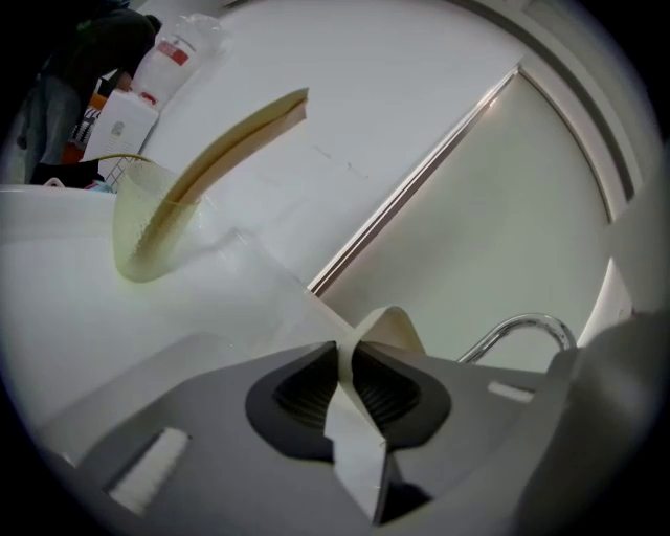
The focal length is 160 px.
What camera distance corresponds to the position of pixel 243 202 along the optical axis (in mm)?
252

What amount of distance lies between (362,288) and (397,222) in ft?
0.642

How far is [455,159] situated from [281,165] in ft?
1.578

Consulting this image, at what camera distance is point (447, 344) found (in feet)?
1.295

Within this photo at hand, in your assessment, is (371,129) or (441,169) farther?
(441,169)

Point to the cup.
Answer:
[148,230]

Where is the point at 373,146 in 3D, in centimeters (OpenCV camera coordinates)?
(5.8, -19.6, 21.8)

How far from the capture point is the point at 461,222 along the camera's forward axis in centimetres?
36.5

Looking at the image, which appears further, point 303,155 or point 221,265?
point 303,155

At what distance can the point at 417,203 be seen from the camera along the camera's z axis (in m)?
0.377

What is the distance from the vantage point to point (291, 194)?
24.2cm

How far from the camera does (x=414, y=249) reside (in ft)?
1.275

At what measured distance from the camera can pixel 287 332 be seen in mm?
191

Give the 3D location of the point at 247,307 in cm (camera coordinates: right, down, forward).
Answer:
(-11.4, 5.3, 18.2)

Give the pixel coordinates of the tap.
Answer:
[528, 319]

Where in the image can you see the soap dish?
(388, 325)

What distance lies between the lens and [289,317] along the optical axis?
211mm

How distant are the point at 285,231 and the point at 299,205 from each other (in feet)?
0.160

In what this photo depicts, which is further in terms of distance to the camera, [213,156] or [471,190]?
[471,190]

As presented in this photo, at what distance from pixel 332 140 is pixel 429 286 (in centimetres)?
40.6
